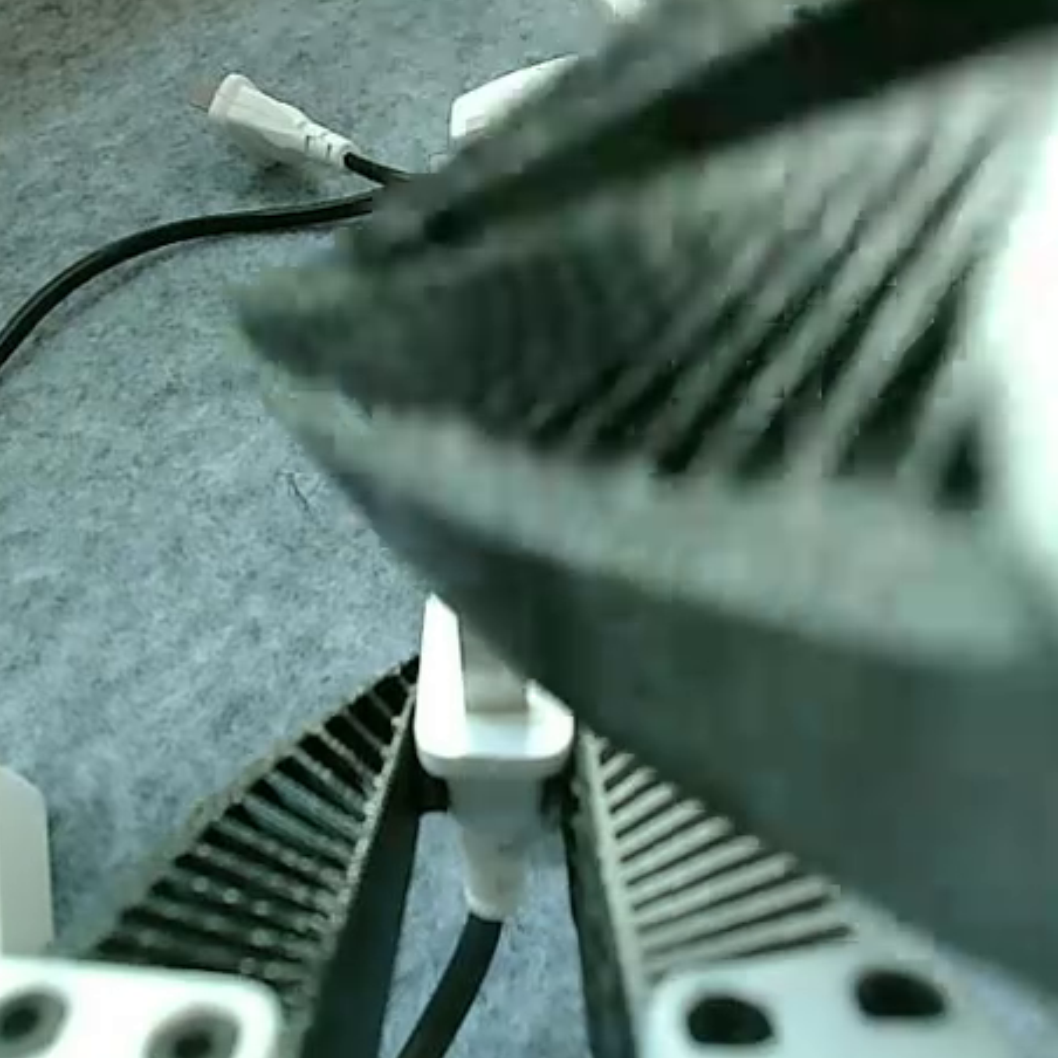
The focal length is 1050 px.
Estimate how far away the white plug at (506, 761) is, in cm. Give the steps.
Actual size ≈ 1.4 cm
Edge pixels: (419, 755), (561, 766)
Size in the image = sqrt((561 - 419)^2 + (766 - 755)^2) = 142 px
Depth = focal length * actual size / size in the image = 1050 * 1.4 / 142 = 10.4 cm
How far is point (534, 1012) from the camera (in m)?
0.150
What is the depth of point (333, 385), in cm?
7.4
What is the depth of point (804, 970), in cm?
7.5
